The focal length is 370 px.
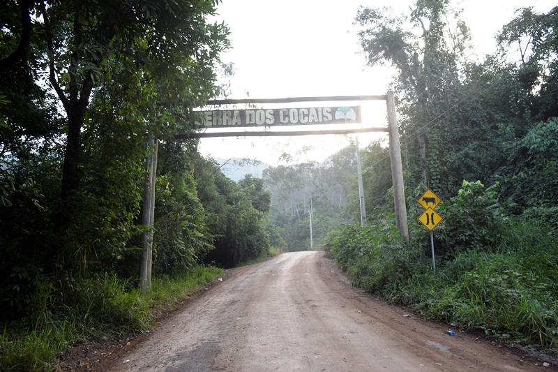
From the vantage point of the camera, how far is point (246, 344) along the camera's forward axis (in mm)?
5504

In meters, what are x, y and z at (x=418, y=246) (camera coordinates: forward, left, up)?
(10.41, -3.96, -1.72)

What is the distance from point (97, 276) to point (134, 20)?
481 centimetres

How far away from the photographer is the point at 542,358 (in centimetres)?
491

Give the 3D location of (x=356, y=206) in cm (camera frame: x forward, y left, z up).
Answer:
(2989, -633, -170)

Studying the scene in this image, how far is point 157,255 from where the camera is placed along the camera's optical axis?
1127cm

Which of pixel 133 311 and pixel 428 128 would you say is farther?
pixel 428 128

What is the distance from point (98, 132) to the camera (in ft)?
23.5

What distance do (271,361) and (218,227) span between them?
61.2ft

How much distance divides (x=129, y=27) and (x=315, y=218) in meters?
55.2

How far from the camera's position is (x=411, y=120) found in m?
19.0

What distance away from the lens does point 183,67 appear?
21.0 ft

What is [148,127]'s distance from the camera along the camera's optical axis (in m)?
7.36

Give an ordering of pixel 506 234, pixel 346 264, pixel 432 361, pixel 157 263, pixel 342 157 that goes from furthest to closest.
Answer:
pixel 342 157 → pixel 346 264 → pixel 157 263 → pixel 506 234 → pixel 432 361

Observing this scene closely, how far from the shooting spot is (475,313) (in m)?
6.47

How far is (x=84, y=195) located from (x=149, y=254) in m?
3.20

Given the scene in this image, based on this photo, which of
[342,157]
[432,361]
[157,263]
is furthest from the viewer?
[342,157]

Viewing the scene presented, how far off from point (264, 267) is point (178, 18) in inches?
661

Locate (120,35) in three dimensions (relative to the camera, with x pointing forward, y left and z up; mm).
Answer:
(5684, 2454, 2319)

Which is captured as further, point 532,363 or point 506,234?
point 506,234

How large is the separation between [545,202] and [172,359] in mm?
12491

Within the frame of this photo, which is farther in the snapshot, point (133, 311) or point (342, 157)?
point (342, 157)

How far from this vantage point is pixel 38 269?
233 inches
